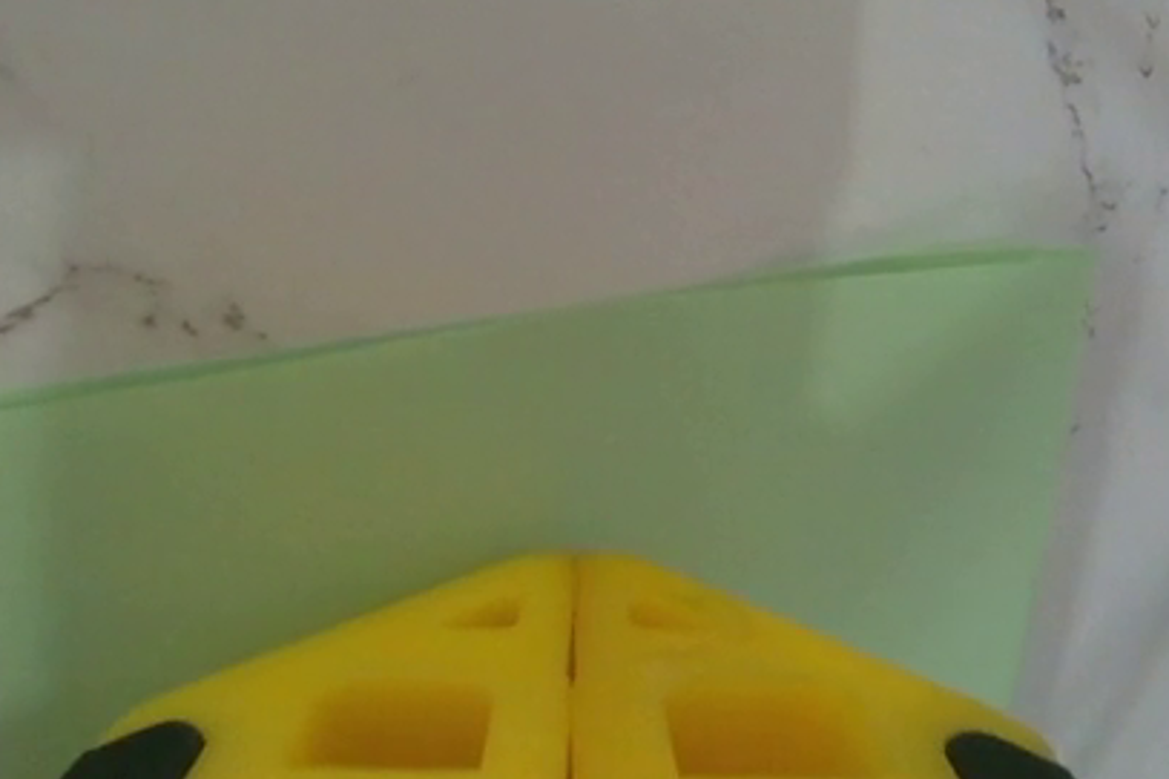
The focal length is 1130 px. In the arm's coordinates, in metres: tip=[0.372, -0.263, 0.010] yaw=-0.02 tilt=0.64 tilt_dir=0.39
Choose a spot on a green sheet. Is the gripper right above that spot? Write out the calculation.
Green sheet: pixel (831, 441)
Spot straight below the gripper: (573, 613)
Error right in the picture ≈ 0.028 m
Error up in the picture ≈ 0.010 m
Picture right, in the arm's axes = (cos(yaw), sin(yaw)) = (cos(-0.02), sin(-0.02)) = (1.000, -0.020)
Picture up, in the arm's axes = (-sin(yaw), cos(yaw)) = (0.020, 1.000)
Move = error right · picture right + error up · picture up = 0.028 · (1.000, -0.020) + 0.010 · (0.020, 1.000) = (0.028, 0.009) m
New position = tip + move = (0.372, -0.263) + (0.028, 0.009) = (0.400, -0.254) m
Distance to move = √(0.028² + 0.009²) = 0.029 m
Lined up (within 0.02 m)? 0.029 ≥ 0.02, so no
